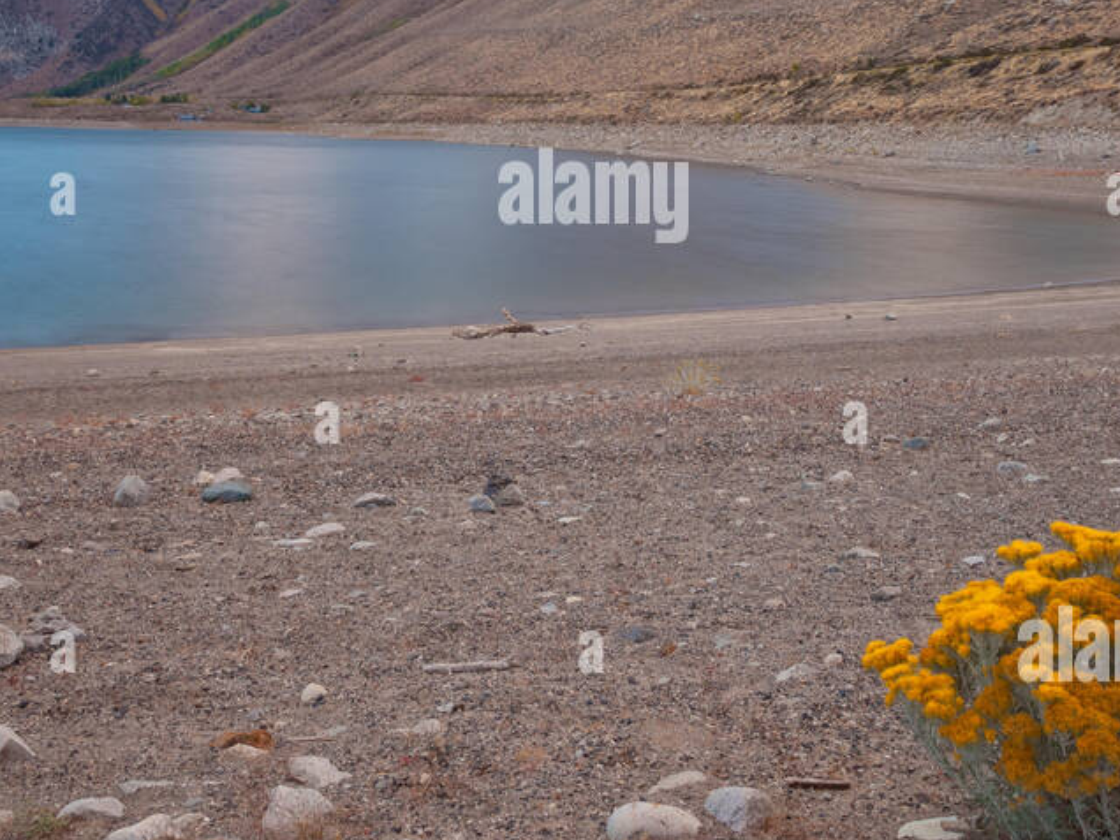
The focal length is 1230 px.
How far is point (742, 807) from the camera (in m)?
4.211
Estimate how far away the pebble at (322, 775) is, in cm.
455.5
